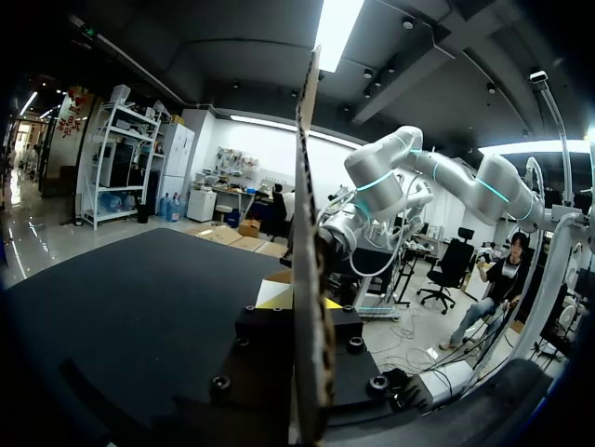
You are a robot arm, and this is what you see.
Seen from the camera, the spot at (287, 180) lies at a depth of 490 centimetres.
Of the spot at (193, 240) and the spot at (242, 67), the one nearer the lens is the spot at (193, 240).
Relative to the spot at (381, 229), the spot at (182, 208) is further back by 149 centimetres.
